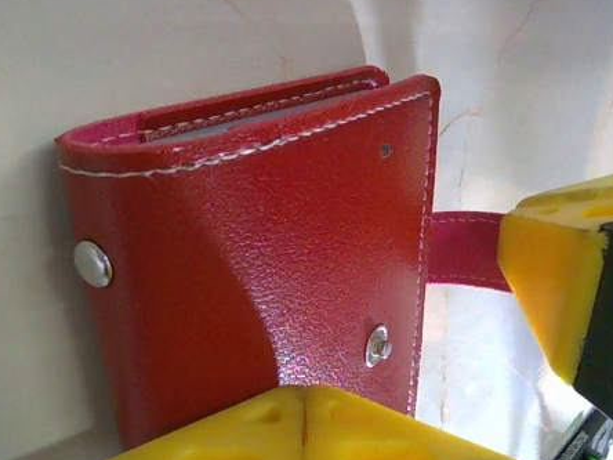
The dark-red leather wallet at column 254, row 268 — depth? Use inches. 3.3 inches
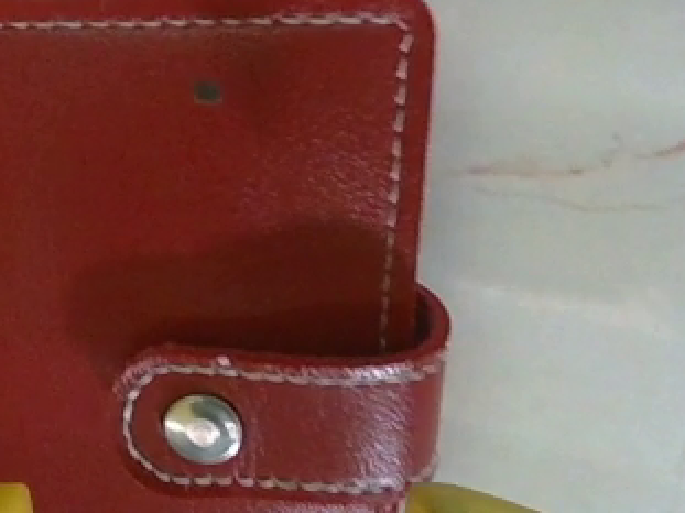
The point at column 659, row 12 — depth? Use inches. 4.0 inches
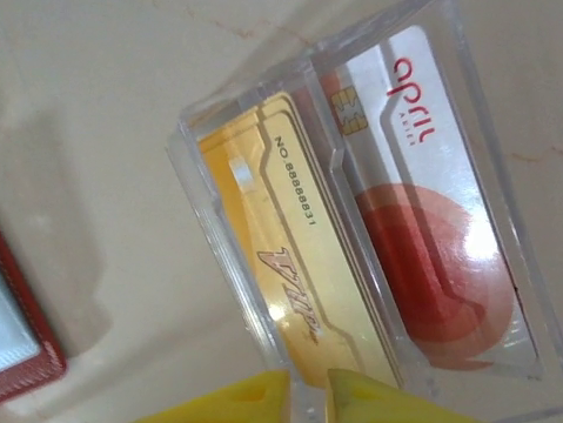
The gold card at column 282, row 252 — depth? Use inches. 5.1 inches
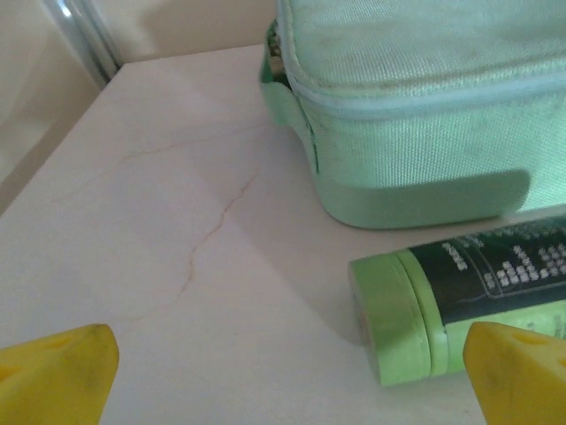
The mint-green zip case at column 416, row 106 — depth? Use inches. 5.1 inches
